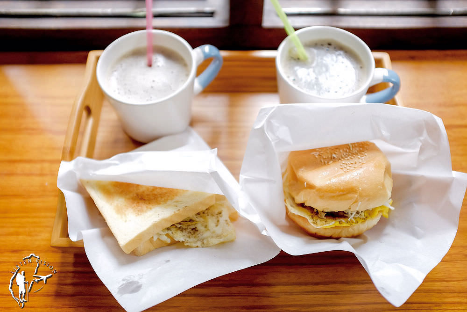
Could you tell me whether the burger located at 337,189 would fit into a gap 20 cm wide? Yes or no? Yes.
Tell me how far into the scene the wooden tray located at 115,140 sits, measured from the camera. Approximately 60.0 cm.
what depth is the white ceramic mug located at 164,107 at Approximately 54.0 cm.
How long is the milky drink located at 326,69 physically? Approximately 8.1 cm.
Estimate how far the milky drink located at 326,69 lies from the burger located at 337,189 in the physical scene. Approximately 12.9 cm.
